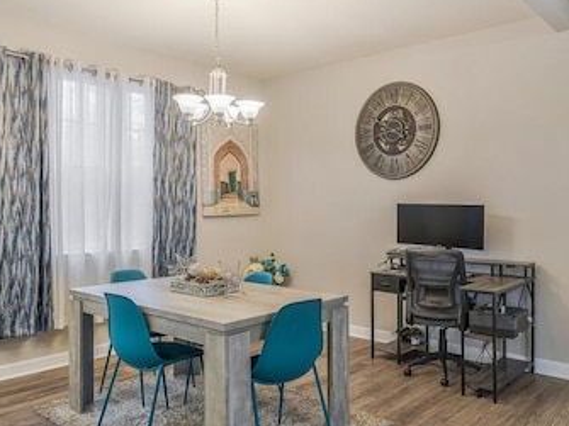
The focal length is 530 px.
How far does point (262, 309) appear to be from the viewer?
2.63 m

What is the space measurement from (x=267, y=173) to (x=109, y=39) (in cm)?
212

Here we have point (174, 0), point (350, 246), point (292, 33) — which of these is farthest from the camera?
point (350, 246)

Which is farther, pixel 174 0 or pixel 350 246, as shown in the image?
pixel 350 246

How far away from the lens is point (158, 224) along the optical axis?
4804 millimetres

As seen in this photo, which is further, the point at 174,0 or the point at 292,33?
the point at 292,33

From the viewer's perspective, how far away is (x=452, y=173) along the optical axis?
4.31 metres

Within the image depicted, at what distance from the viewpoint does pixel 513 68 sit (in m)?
3.92

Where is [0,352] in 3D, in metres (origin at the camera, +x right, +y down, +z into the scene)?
(-2.06, 1.01, 4.05)

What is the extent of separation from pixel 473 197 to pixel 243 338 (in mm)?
2570

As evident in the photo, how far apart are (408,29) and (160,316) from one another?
9.58ft

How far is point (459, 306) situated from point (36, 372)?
126 inches

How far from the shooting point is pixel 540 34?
3.76 m

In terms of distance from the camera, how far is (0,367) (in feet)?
13.2

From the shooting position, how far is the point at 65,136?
4.27 metres

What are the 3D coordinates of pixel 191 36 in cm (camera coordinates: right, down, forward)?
(-76, -146, 438)

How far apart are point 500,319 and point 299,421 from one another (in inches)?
61.9

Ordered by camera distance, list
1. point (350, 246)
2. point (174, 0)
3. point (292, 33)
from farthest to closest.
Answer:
1. point (350, 246)
2. point (292, 33)
3. point (174, 0)

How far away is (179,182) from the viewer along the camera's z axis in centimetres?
494

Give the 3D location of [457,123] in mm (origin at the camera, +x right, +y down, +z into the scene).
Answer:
(1452, -753, 4266)

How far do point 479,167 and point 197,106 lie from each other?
2339mm

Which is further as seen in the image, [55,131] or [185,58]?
[185,58]

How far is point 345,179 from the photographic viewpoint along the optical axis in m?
5.11
